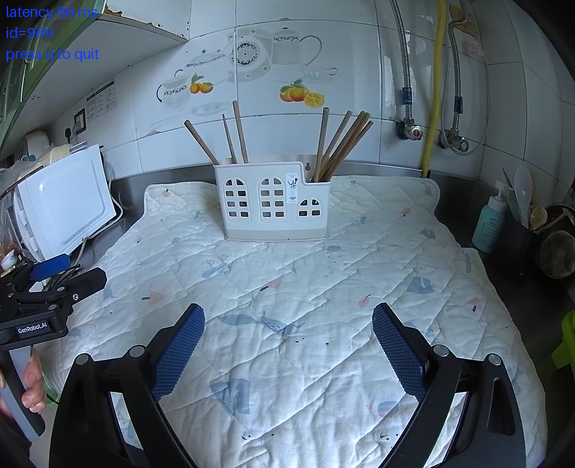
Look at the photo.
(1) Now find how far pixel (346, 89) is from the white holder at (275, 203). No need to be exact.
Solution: around 32 centimetres
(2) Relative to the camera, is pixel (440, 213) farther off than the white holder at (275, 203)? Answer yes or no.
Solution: yes
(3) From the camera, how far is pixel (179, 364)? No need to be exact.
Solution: around 8 centimetres
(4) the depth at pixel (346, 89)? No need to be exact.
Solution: around 39 centimetres
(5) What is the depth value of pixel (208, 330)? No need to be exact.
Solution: around 24 centimetres
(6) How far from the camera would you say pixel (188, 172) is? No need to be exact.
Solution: around 51 centimetres
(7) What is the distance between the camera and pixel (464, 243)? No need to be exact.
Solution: around 38 centimetres
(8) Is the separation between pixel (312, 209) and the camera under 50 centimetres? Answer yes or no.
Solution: yes
